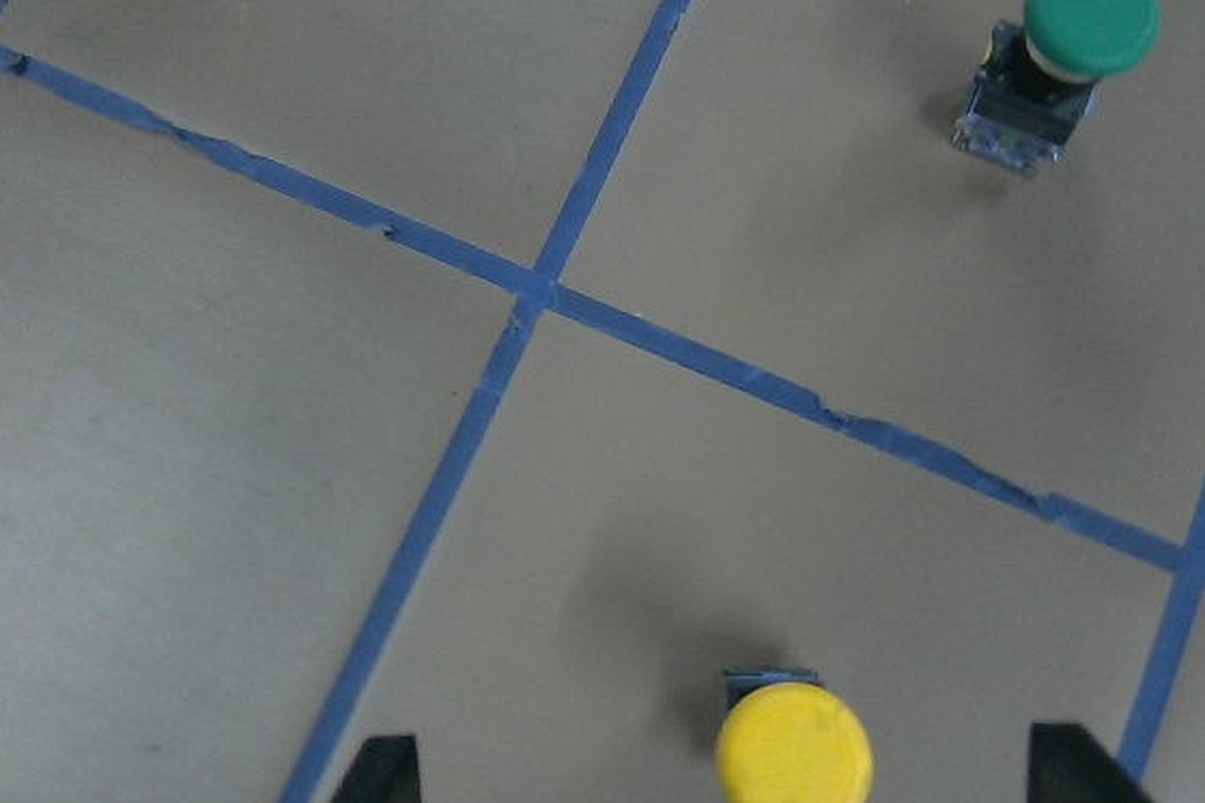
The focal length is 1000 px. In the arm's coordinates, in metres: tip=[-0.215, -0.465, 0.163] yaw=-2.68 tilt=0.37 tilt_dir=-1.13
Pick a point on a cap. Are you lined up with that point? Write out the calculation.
Cap: at (795, 756)
Spot straight below the gripper: (682, 703)
Error right in the image ≈ 0.026 m
Error up in the image ≈ -0.009 m
Image right, in the arm's axes = (cos(yaw), sin(yaw)) = (cos(-2.68), sin(-2.68)) = (-0.895, -0.445)
Image up, in the arm's axes = (-sin(yaw), cos(yaw)) = (0.445, -0.895)
Move = error right × image right + error up × image up = 0.026 × (-0.895, -0.445) + (-0.009) × (0.445, -0.895) = (-0.027, -0.004) m
Goal = tip + move = (-0.215, -0.465) + (-0.027, -0.004) = (-0.242, -0.469) m
Distance to move = √((-0.027)² + (-0.004)²) = 0.027 m
Lined up (within 0.02 m)? 0.027 ≥ 0.02, so no
